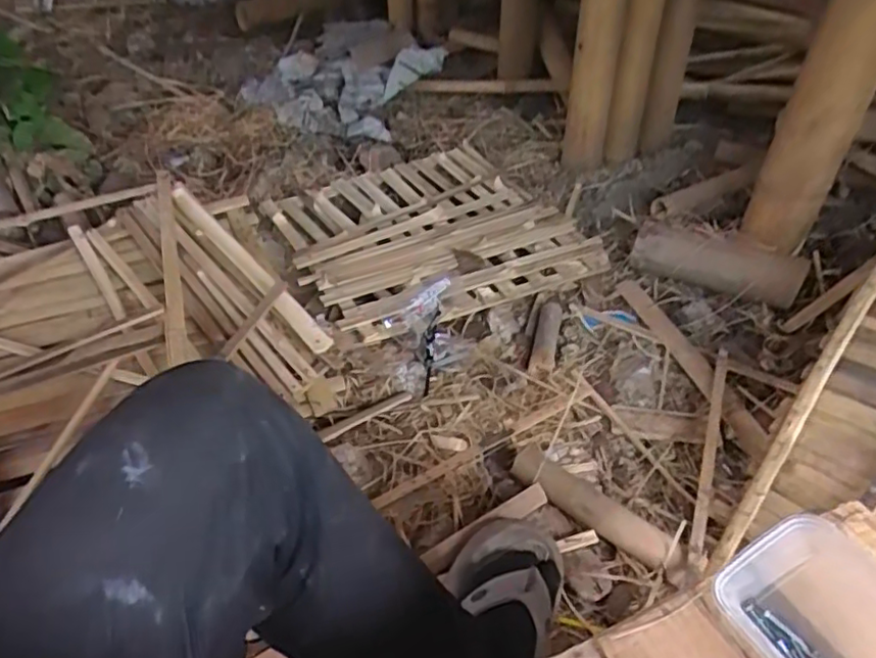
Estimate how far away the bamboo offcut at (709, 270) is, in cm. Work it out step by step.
Edges: (635, 240), (803, 284)
True span ≈ 29.3 cm
Span in pixels = √((803 - 635)² + (284 - 240)²) = 174 px
Focal length ≈ 640 px
Depth = focal length · true span / span in pixels = 640 · 29.3 / 174 = 107.8 cm
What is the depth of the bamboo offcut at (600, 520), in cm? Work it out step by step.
Edges: (515, 457), (686, 572)
True span ≈ 26.1 cm
Span in pixels = √((686 - 515)² + (572 - 457)²) = 206 px
Depth = focal length · true span / span in pixels = 640 · 26.1 / 206 = 81.1 cm
